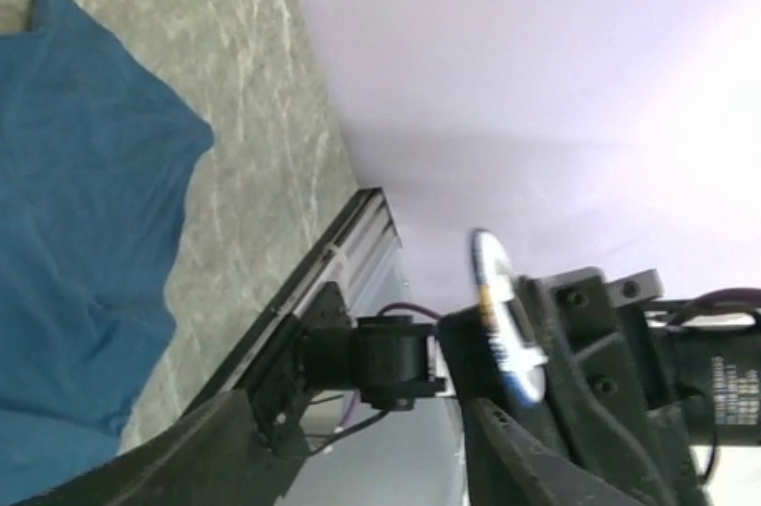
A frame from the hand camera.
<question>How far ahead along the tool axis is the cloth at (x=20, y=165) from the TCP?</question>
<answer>about 23.4 centimeters</answer>
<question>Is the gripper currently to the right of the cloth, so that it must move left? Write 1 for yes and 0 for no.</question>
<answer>1</answer>
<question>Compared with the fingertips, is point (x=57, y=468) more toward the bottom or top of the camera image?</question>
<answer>bottom</answer>
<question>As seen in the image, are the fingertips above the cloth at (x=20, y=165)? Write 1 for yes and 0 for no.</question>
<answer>0</answer>
